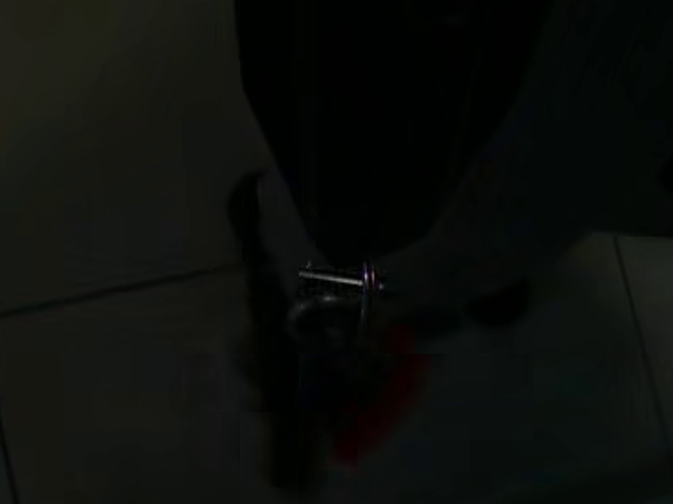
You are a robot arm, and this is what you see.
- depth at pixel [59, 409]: 55.5 cm
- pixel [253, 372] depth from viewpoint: 58.6 cm
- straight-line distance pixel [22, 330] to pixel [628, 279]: 56.2 cm
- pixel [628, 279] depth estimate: 73.4 cm
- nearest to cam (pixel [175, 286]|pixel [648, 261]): pixel [175, 286]
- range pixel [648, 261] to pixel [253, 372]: 41.8 cm
